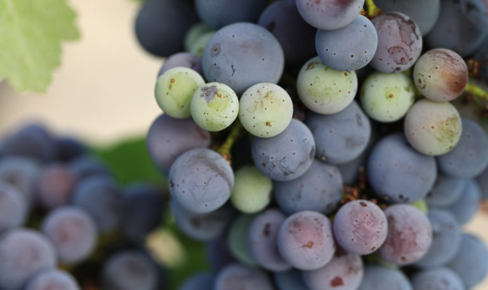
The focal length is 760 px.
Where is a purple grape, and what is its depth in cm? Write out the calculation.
Position in the image: (311, 190)
Edge pixels: (276, 201), (342, 180)
Size in the image = √((342 − 276)² + (201 − 180)²) = 69 px
Actual size ≈ 1.3 cm
Depth = focal length × actual size / size in the image = 760 × 1.3 / 69 = 14.3 cm
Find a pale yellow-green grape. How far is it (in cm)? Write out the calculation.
Position in the image: (325, 87)
Edge pixels: (298, 78), (354, 96)
Size in the image = √((354 − 298)² + (96 − 78)²) = 59 px
Actual size ≈ 1.0 cm
Depth = focal length × actual size / size in the image = 760 × 1.0 / 59 = 12.9 cm
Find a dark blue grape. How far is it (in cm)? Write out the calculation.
Position in the image: (243, 56)
Edge pixels: (202, 57), (283, 56)
Size in the image = √((283 − 202)² + (57 − 56)²) = 81 px
Actual size ≈ 1.4 cm
Depth = focal length × actual size / size in the image = 760 × 1.4 / 81 = 13.1 cm
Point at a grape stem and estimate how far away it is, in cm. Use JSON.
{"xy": [230, 140], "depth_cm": 14.1}
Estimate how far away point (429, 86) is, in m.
0.136
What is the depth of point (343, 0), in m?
0.122
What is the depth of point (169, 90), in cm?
13.3
